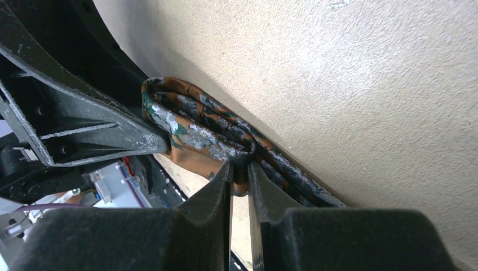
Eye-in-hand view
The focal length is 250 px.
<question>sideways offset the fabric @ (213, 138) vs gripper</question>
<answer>Left: 1.6 cm.</answer>
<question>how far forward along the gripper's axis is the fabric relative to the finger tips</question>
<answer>0.7 cm.</answer>
